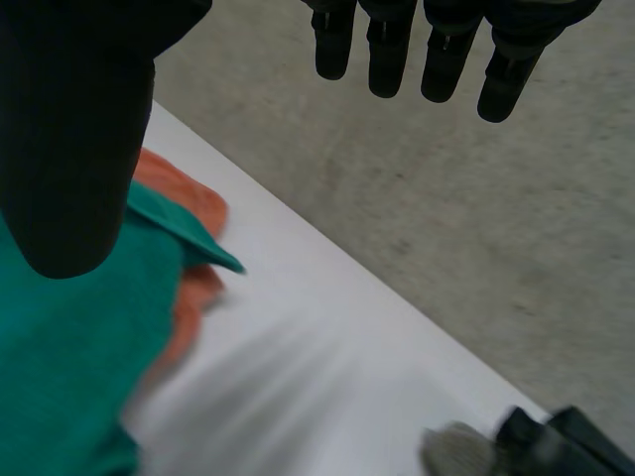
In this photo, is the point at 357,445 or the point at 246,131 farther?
the point at 246,131

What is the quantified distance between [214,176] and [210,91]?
0.737ft

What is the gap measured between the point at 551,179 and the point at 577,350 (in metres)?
0.270

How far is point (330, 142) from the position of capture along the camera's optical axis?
2.320 ft

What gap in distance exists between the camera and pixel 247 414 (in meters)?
0.306

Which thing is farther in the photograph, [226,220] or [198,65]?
[198,65]

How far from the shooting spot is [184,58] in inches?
32.08

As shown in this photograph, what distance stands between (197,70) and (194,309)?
617mm

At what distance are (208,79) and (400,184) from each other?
1.473 feet

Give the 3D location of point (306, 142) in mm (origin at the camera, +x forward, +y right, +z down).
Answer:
(725, -15, -171)

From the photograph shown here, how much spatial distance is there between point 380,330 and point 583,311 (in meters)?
0.331

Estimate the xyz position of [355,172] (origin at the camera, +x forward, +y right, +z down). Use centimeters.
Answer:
(69.5, 7.4, -11.1)

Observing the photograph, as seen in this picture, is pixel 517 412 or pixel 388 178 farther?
pixel 388 178

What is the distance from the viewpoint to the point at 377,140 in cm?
67.4

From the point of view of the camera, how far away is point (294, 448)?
299 mm

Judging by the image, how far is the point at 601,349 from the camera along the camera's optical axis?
23.37 inches

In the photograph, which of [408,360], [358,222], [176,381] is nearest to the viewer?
[176,381]

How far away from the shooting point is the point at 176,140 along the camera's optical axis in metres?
0.726

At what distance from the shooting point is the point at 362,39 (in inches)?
26.20

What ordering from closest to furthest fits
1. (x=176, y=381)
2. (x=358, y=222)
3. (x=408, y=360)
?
(x=176, y=381) → (x=408, y=360) → (x=358, y=222)

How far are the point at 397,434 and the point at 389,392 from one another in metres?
0.058

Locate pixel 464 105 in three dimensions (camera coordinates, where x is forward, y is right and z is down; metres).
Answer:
(0.615, 0.239, -0.204)

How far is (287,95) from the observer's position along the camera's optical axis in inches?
28.76
